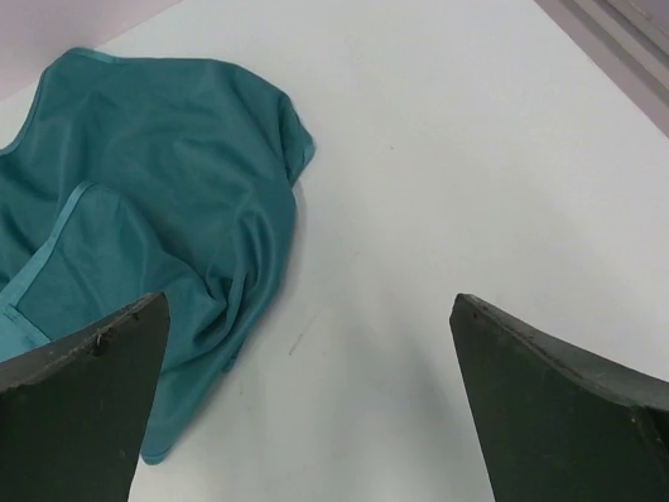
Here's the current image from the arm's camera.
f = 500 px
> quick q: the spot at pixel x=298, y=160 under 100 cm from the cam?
Yes.
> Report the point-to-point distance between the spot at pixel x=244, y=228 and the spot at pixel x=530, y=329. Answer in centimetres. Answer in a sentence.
Between the spot at pixel x=244, y=228 and the spot at pixel x=530, y=329, the distance is 26.8 cm.
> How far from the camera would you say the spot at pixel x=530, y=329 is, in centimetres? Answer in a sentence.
Seen from the camera, the spot at pixel x=530, y=329 lies at a depth of 11.7 cm.
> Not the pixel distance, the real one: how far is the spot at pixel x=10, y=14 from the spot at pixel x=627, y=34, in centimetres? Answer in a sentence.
The real-world distance between the spot at pixel x=10, y=14 and the spot at pixel x=627, y=34 is approximately 53.7 cm.
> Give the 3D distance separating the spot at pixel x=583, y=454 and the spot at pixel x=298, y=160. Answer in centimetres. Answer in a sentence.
The vector from the spot at pixel x=583, y=454 to the spot at pixel x=298, y=160 has a length of 34.0 cm.
